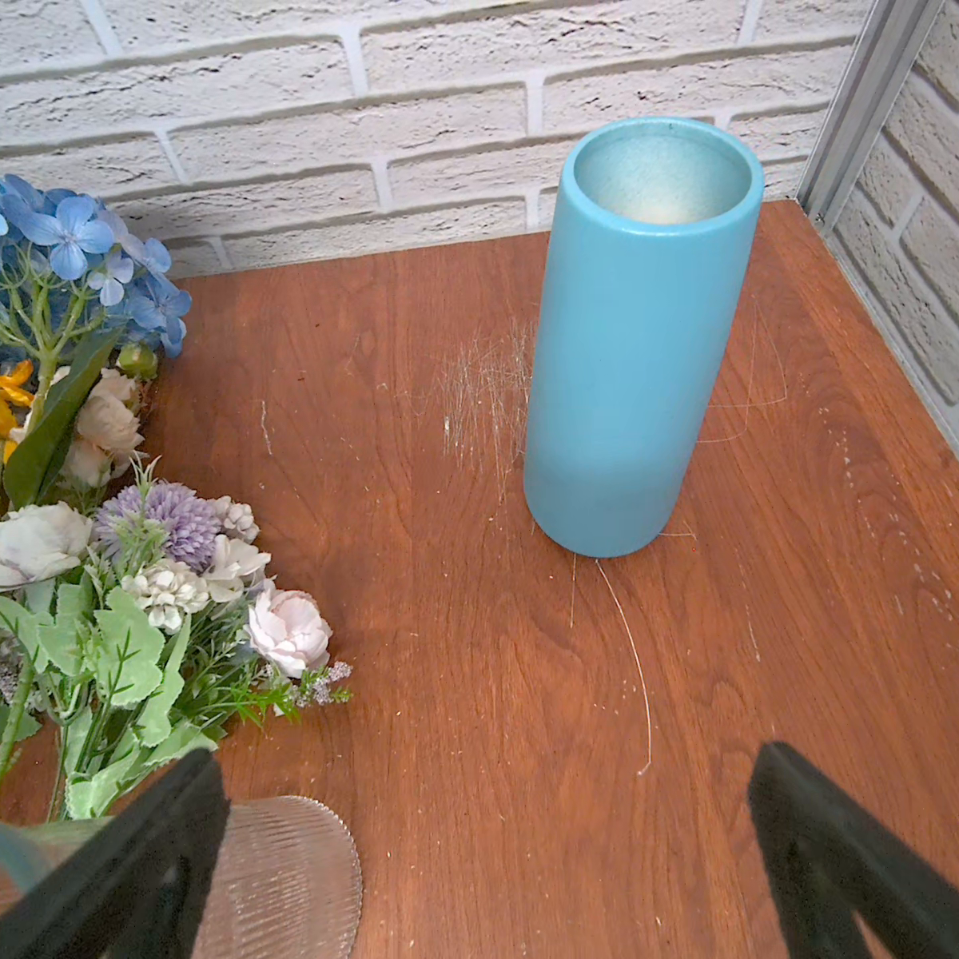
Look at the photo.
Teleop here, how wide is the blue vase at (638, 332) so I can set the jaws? The blue vase at (638, 332): about 7.8cm.
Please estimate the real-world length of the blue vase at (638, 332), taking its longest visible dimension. Around 21.7cm long.
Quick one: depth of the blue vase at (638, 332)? I'd estimate 20.3cm.
